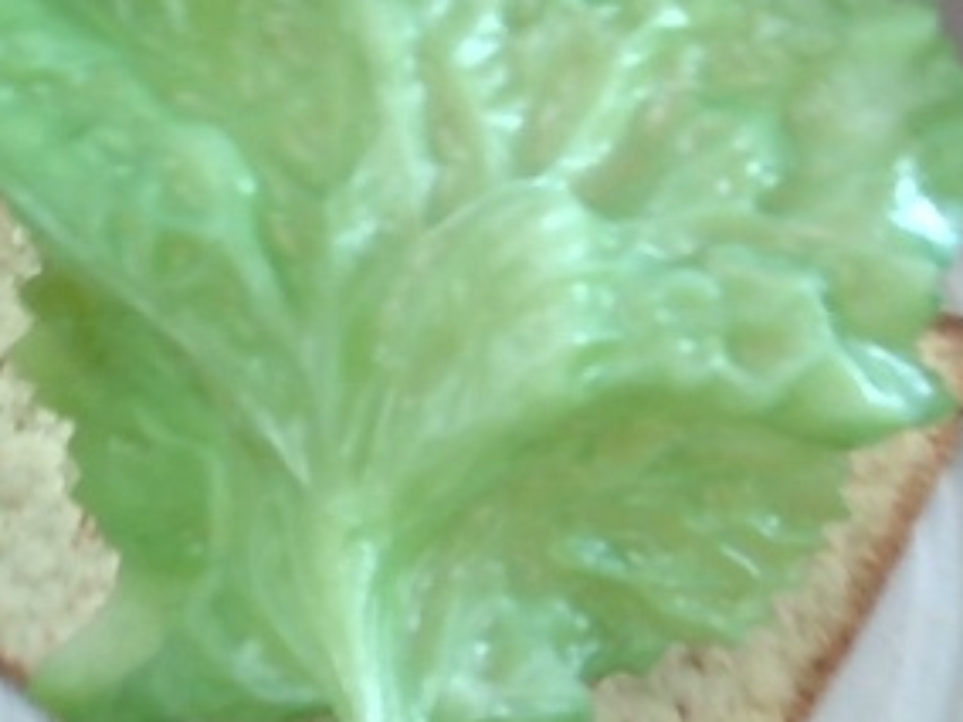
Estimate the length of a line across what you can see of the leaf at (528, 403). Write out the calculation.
Actual size ≈ 9.0 cm
Edge pixels: (100, 532), (944, 278)
Apparent size = √((944 - 100)² + (532 - 278)²) = 881 px
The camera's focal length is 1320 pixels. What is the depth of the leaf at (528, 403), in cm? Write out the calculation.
Depth = focal length × actual size / apparent size = 1320 × 9.0 / 881 = 13.5 cm
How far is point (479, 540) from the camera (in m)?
0.126
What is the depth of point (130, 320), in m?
0.129
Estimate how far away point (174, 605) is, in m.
0.130
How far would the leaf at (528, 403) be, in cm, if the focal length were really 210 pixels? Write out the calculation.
Depth = focal length × actual size / apparent size = 210 × 9.0 / 881 = 2.1 cm
